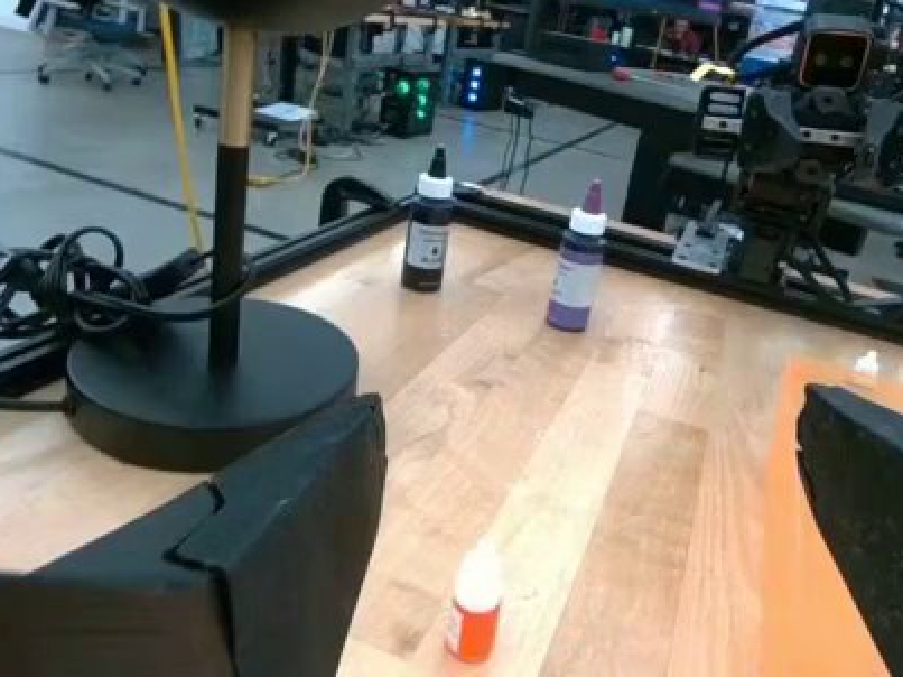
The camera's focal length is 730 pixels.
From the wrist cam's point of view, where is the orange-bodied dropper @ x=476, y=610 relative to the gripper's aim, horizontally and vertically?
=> 2.7 cm to the left, 15.4 cm down.
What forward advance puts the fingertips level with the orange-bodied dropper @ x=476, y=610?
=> About 11.7 cm.
